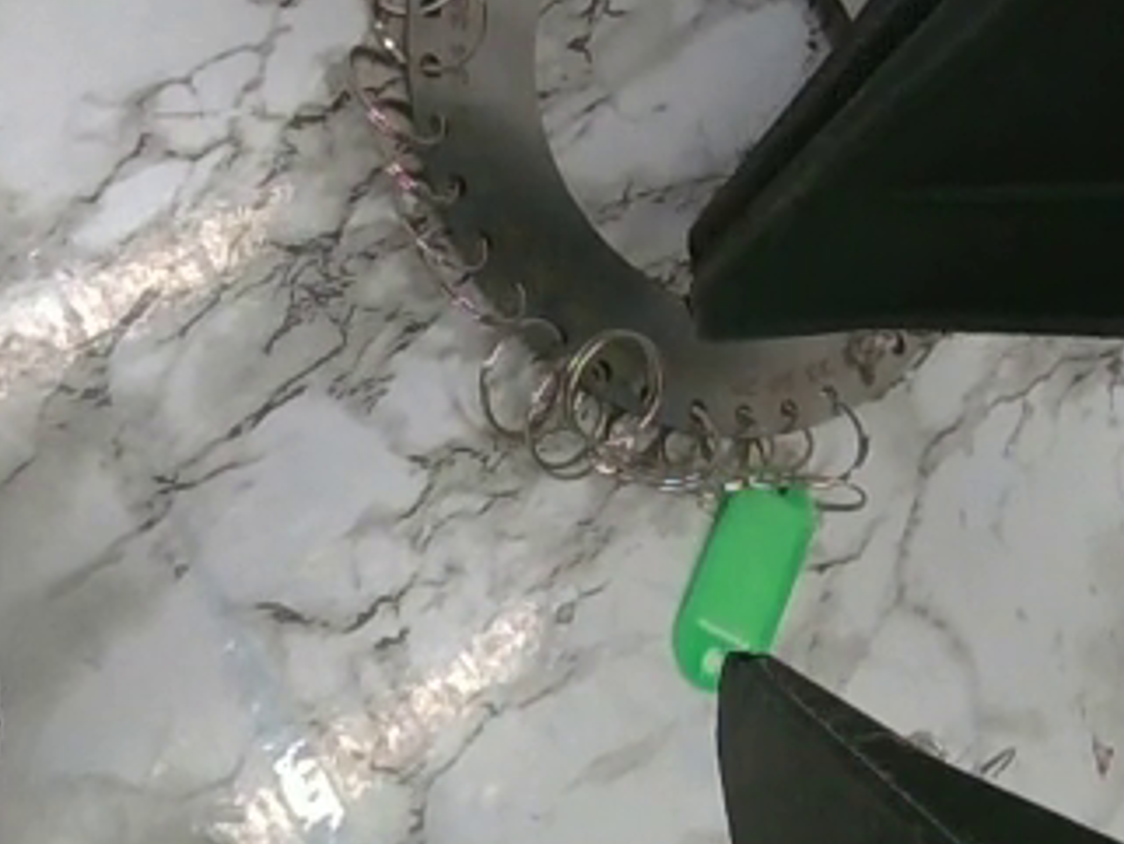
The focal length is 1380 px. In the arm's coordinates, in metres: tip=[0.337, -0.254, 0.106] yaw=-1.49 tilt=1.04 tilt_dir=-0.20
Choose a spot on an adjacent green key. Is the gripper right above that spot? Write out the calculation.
Adjacent green key: at (761, 534)
Going straight down, the gripper lands at: (142, 678)
Offset right in the image ≈ 0.125 m
Offset up in the image ≈ 0.029 m
Image right, in the arm's axes = (cos(yaw), sin(yaw)) = (cos(-1.49), sin(-1.49)) = (0.081, -0.997)
Image up, in the arm's axes = (-sin(yaw), cos(yaw)) = (0.997, 0.081)
Move = offset right × image right + offset up × image up = 0.125 × (0.081, -0.997) + 0.029 × (0.997, 0.081) = (0.039, -0.122) m
Goal = tip + move = (0.337, -0.254) + (0.039, -0.122) = (0.376, -0.376) m
Length of the move = √(0.039² + (-0.122)²) = 0.128 m
Lined up (within 0.02 m)? 0.128 ≥ 0.02, so no
